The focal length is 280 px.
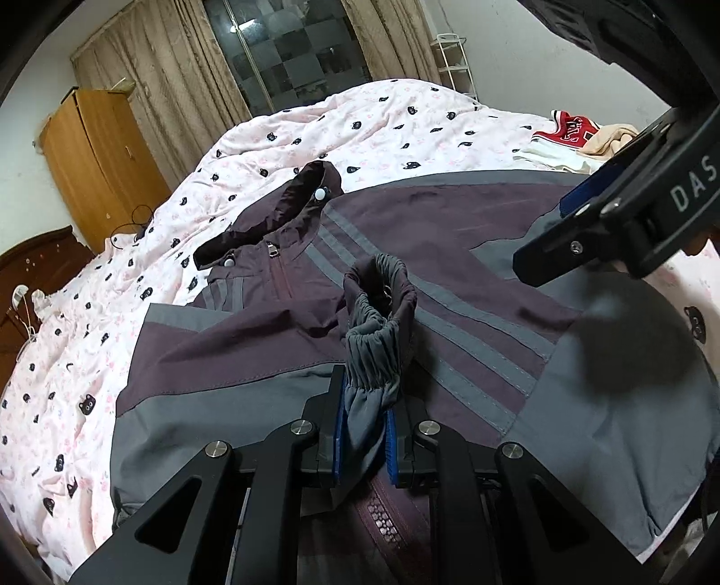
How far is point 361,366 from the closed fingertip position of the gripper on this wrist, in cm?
4.0

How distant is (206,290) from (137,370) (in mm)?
107

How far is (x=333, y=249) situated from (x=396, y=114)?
65.3 centimetres

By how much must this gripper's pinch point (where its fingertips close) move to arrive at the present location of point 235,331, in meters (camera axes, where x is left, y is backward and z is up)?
(0.070, -0.012, 0.020)

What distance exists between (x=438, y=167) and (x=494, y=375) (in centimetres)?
34.9

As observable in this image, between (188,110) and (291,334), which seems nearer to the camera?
(291,334)

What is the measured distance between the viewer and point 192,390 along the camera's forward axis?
4.88 inches

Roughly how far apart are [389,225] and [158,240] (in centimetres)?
72.8

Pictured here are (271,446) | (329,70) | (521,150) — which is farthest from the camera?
(329,70)

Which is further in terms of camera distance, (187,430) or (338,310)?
(338,310)

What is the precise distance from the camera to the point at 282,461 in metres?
0.060

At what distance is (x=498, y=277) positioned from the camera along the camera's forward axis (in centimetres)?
15.7

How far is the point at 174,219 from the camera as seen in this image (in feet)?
2.114

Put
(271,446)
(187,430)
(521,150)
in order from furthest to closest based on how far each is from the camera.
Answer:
1. (521,150)
2. (187,430)
3. (271,446)

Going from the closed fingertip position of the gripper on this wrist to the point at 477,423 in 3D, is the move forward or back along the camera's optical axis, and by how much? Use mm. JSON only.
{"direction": "back", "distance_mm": 33}

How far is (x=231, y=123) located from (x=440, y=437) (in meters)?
2.106

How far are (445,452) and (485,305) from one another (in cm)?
9.8

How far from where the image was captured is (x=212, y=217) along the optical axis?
672 millimetres

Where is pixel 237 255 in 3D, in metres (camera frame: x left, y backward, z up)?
(0.147, -0.302, 0.059)

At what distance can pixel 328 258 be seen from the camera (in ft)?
0.729

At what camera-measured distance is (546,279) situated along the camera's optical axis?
94 mm

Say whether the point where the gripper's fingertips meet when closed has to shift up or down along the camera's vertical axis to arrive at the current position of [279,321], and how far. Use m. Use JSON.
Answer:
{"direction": "up", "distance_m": 0.026}

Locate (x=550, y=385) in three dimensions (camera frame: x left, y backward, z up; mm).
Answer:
(-81, -95, -34)

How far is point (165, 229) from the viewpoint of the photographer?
24.80 inches

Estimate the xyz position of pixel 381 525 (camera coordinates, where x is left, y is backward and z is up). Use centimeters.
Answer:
(-0.7, -7.8, -8.0)

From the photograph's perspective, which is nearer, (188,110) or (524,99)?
(524,99)

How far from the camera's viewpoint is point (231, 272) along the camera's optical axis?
0.246m
